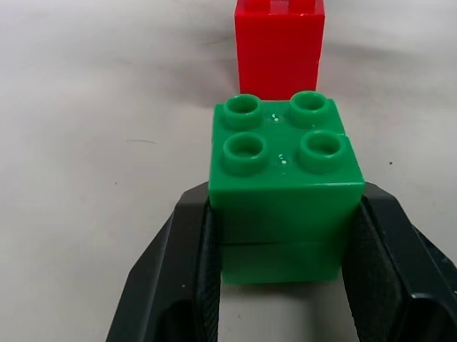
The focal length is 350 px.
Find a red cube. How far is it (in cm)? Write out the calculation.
Location: (278, 11)
Opposite edges: (236, 33), (322, 33)
Span in the image = 322 - 236 = 86 px
Real span ≈ 2.9 cm
Distance from the camera = focal length × real span / span in the image = 350 × 2.9 / 86 = 11.8 cm
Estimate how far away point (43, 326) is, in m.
0.087
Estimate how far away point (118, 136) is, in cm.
13.1
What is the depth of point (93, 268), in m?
0.097
